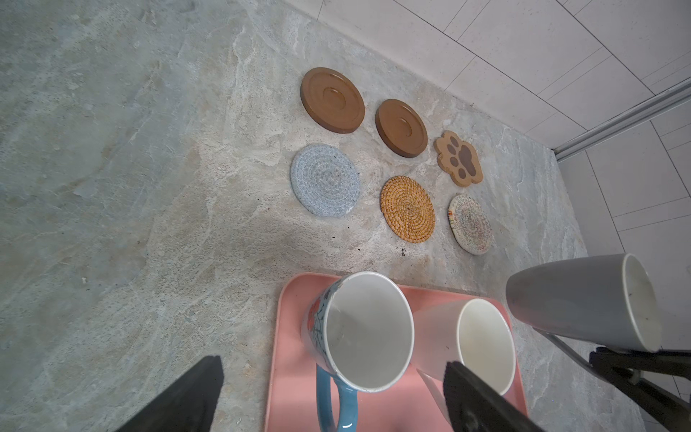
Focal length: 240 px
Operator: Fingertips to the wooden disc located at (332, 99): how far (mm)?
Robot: Roughly 386 mm.
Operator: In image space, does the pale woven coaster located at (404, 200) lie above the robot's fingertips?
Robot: Yes.
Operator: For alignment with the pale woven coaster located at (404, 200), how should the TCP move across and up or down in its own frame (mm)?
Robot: Right: 118 mm, then down: 50 mm.
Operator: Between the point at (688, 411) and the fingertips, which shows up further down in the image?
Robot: The point at (688, 411).
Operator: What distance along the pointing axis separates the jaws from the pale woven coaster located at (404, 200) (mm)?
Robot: Roughly 309 mm.
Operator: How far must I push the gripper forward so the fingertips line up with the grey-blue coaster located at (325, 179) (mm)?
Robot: Roughly 271 mm.
